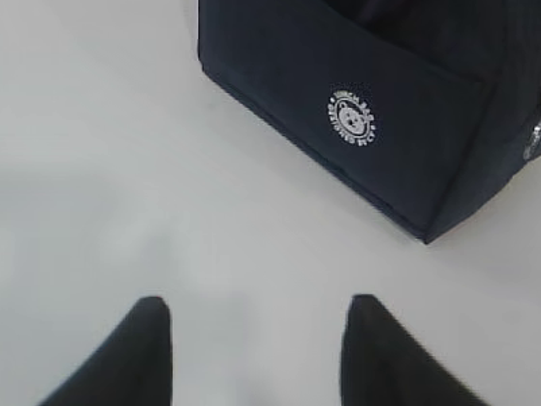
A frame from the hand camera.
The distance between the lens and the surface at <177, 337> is 0.38 metres.
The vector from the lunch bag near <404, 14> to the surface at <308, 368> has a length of 0.19 metres.
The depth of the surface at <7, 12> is 0.55 metres.
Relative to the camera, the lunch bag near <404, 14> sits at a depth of 0.31 metres.
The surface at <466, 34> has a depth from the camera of 0.29 metres.
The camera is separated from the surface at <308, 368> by 0.37 metres.
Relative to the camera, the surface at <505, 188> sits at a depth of 0.44 metres.
